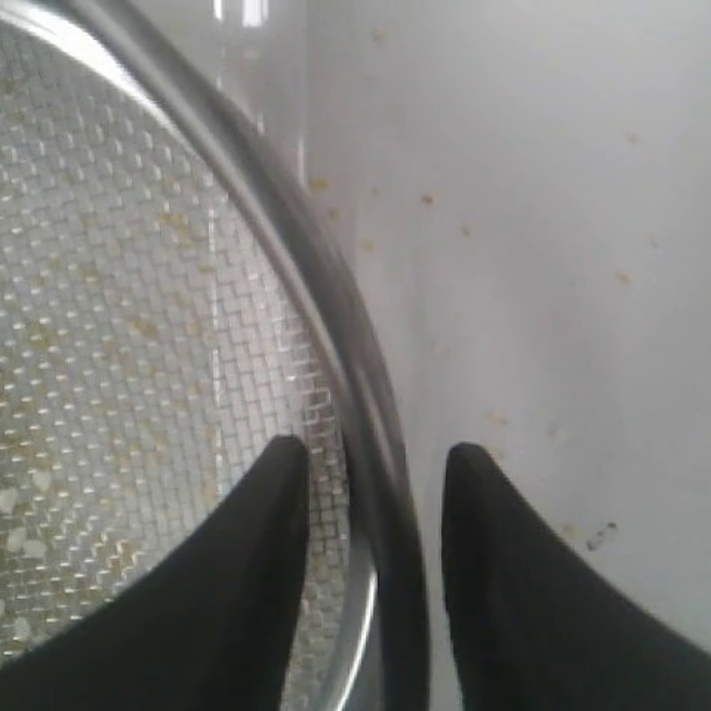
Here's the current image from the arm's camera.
the sieve at pixel column 137, row 307 lateral offset from jaws = Left by 4.5 cm
